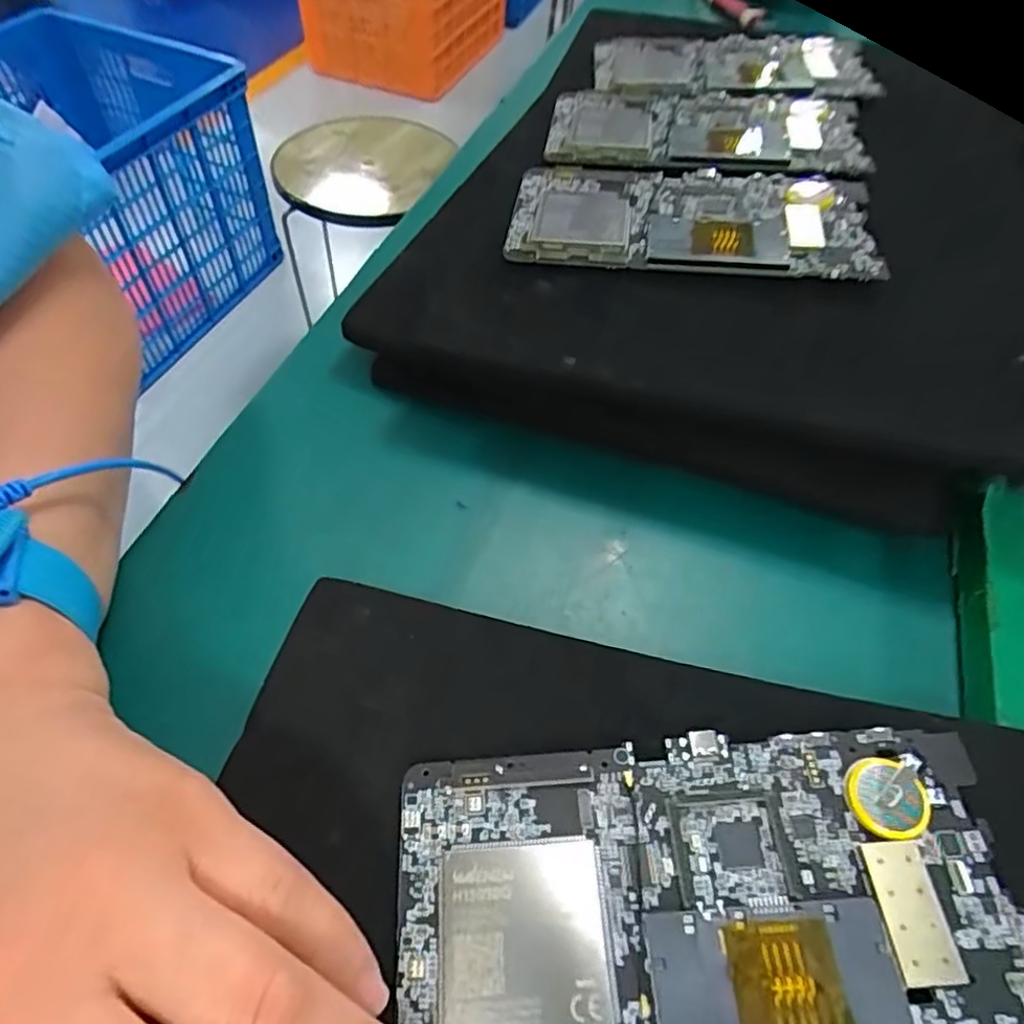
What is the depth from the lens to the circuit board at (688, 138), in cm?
32.2
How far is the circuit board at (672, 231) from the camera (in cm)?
28.1
